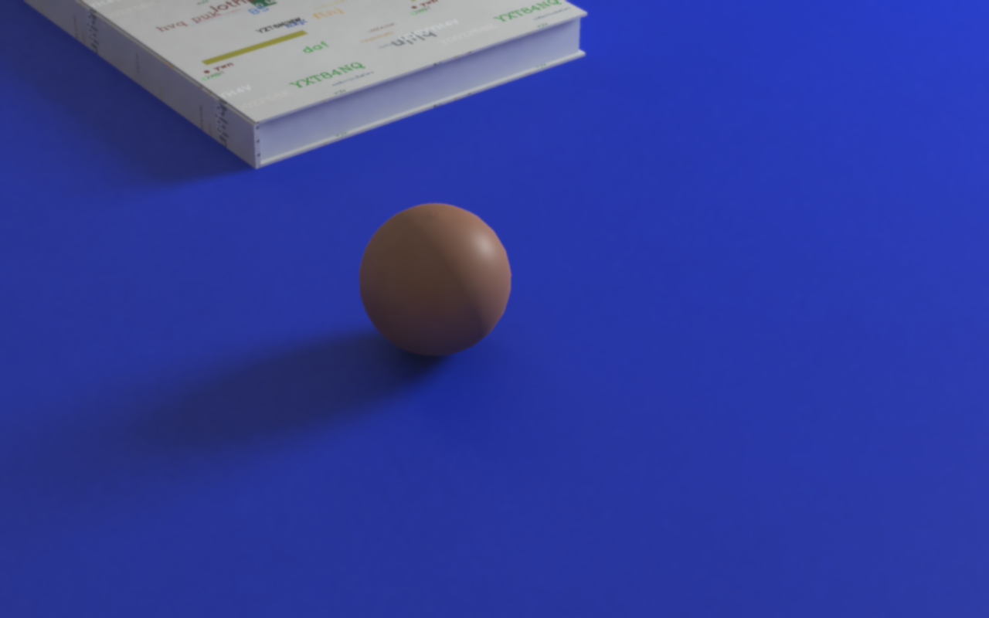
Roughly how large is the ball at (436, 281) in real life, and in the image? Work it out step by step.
True size ≈ 4.2 cm
Opposite edges: (381, 226), (488, 333)
Size in pixels = √((488 − 381)² + (333 − 226)²) = 151 px
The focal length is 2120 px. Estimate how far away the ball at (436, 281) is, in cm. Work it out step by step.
Depth = focal length × true size / size in pixels = 2120 × 4.2 / 151 = 59.0 cm
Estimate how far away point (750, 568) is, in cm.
52.5
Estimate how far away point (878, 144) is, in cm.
71.1
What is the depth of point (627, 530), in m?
0.537
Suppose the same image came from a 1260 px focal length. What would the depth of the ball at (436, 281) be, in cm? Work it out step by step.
Depth = focal length × true size / size in pixels = 1260 × 4.2 / 151 = 35.0 cm
